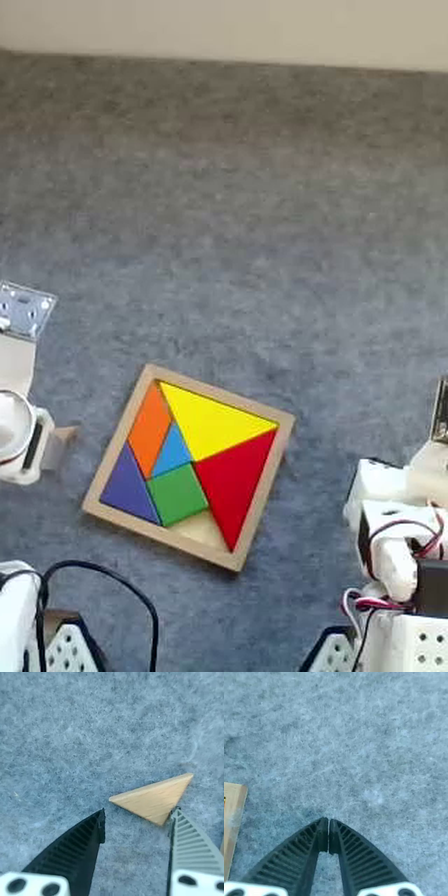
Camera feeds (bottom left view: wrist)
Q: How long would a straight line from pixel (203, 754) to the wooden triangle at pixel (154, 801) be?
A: The distance is about 4 centimeters.
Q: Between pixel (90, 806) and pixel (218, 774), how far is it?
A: Looks like 8 centimeters.
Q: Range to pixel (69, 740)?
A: 12 centimeters.
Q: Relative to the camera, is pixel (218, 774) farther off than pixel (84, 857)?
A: yes
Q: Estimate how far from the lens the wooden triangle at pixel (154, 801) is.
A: Estimated at 12 centimeters.
